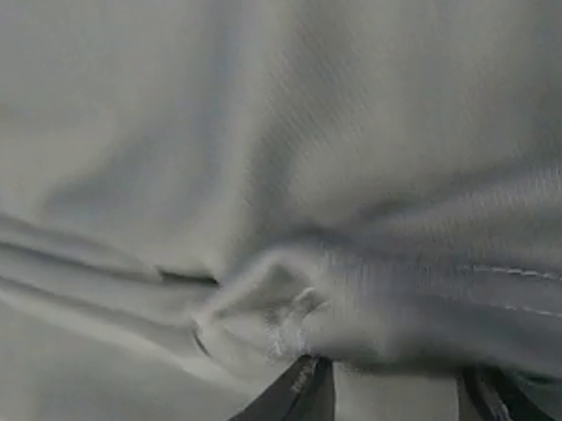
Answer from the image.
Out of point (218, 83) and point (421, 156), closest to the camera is point (421, 156).
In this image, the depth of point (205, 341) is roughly 7.6 in.
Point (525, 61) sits 4.9 in from the camera.
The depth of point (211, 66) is 6.6 in.
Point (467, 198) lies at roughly 5.5 in from the camera.
